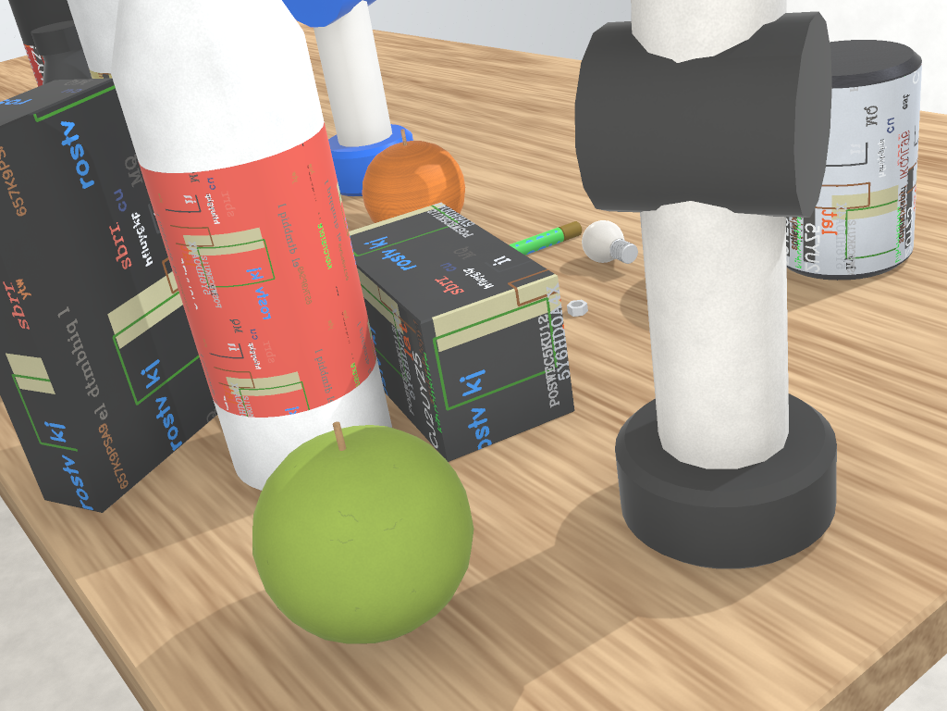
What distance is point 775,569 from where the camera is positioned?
0.387 m

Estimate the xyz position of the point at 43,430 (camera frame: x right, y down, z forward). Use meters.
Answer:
(-0.189, 0.033, 0.473)

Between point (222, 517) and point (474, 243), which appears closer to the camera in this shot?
point (222, 517)

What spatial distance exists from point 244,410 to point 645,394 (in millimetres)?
183

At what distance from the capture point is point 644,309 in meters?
0.579

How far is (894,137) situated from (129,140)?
36.6 cm

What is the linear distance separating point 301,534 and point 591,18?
385.6cm

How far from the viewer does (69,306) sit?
0.457 meters

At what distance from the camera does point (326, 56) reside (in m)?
0.773

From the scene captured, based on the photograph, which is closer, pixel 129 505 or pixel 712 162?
pixel 712 162

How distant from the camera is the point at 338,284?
44.9 cm

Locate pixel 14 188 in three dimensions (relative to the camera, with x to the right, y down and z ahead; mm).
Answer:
(-182, -66, 427)

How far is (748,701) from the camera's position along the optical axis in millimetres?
337

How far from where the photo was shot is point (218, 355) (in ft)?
1.476

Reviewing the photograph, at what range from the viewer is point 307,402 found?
456mm

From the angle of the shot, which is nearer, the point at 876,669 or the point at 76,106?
the point at 876,669

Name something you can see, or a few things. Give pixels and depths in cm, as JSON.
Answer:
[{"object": "nut", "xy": [577, 307], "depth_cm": 58.1}, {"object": "box", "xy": [88, 301], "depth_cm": 46.6}]

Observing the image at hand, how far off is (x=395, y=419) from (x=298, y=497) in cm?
16.5
